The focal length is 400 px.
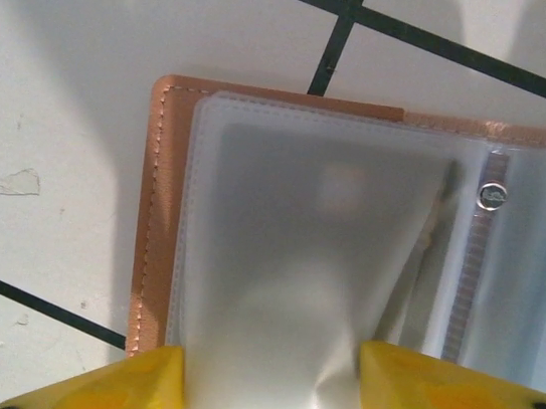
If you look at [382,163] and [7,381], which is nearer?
[382,163]

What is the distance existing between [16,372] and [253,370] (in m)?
0.071

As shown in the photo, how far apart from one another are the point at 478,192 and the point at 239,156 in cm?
5.5

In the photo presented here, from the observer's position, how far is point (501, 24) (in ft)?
0.301

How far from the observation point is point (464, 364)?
9.4 cm

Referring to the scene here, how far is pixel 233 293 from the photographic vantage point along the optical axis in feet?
0.306

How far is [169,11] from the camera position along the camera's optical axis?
0.318 feet

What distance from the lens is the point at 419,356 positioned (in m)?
0.080

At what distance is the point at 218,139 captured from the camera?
89mm

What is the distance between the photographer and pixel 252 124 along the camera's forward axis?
8.9 cm

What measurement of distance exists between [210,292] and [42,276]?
0.050 metres

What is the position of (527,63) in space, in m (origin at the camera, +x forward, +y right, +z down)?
(0.092, 0.058, -0.032)

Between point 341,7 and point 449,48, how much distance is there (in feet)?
0.088

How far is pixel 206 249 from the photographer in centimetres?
9.2

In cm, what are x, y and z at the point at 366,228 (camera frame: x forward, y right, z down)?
(9.1, 2.1, 0.6)

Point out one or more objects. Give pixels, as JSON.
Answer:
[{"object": "clear plastic sleeve", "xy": [313, 235]}]
